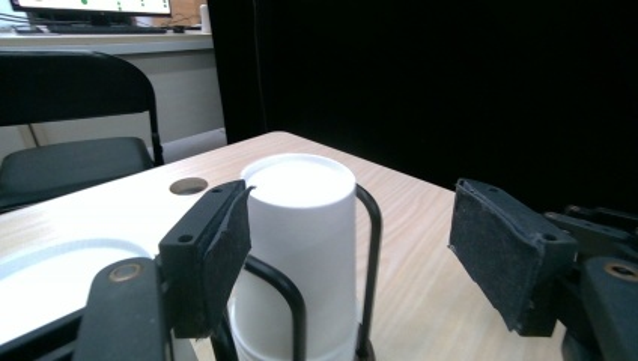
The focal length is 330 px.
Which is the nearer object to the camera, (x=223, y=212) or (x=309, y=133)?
(x=223, y=212)

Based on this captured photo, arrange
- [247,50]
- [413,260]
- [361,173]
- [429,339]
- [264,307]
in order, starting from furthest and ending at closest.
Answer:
1. [247,50]
2. [361,173]
3. [413,260]
4. [429,339]
5. [264,307]

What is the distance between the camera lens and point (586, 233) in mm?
227

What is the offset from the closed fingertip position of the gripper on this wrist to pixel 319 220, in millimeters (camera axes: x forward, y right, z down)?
(26, -9, 9)

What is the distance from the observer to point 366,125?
4.034 ft

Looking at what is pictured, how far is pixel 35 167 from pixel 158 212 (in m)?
0.863

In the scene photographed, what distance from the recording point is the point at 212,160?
0.523 m

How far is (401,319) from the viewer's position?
10.61 inches

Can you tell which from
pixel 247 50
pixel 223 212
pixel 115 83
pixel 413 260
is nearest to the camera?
pixel 223 212

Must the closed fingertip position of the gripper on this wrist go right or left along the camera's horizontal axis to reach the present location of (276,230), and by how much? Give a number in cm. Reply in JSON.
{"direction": "left", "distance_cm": 2.8}

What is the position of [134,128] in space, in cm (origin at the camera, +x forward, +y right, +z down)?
(144.9, -82.5, -23.3)

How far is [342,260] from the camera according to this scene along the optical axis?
158 millimetres

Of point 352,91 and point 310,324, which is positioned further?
point 352,91

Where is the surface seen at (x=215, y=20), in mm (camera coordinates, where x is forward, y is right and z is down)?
(1250, -399, -618)

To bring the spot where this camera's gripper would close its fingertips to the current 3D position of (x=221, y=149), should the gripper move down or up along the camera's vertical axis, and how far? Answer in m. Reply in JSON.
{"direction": "up", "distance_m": 0.061}

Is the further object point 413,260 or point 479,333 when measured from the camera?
point 413,260

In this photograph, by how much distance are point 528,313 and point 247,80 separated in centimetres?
149.1

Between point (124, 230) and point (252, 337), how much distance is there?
0.256 metres

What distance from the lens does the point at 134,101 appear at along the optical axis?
870 millimetres

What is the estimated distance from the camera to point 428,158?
1105mm

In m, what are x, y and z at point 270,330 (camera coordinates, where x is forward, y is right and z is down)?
(0.161, -0.024, 0.074)

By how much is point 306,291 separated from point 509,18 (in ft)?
3.168

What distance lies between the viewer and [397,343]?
24.9 cm

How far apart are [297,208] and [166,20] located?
1.933m

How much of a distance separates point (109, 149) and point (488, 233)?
1256 millimetres

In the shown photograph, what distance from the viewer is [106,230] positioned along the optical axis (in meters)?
0.352

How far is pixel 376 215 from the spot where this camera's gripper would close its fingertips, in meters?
0.073
